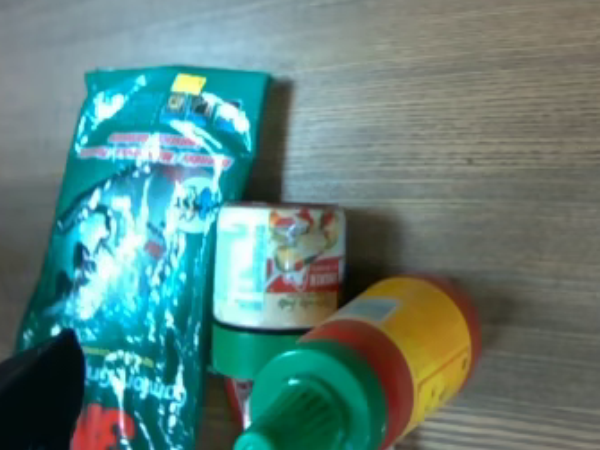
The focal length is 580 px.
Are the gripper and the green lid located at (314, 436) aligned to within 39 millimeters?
No

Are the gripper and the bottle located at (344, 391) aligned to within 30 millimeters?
No

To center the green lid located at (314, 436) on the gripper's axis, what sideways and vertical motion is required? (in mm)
13 to the left and 64 down

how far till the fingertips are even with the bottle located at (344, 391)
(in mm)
54

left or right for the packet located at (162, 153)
left

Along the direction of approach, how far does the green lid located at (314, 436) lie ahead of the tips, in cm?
4.0

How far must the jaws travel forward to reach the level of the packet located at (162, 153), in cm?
24.0

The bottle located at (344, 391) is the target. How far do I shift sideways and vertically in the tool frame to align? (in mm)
5 to the left and 63 down

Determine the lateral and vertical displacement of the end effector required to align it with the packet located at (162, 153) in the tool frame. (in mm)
120 to the left and 71 down

